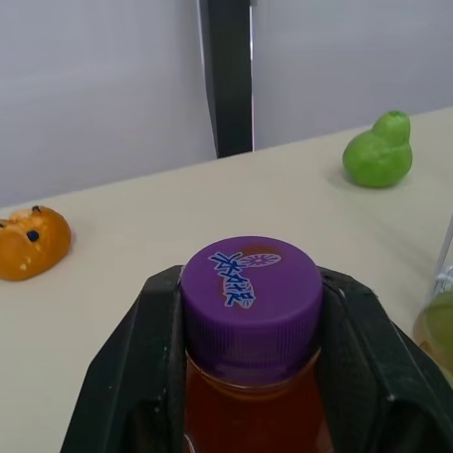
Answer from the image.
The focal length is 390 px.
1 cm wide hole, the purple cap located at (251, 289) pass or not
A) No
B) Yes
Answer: A)
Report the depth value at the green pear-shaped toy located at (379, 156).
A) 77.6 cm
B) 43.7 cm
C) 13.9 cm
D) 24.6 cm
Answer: B)
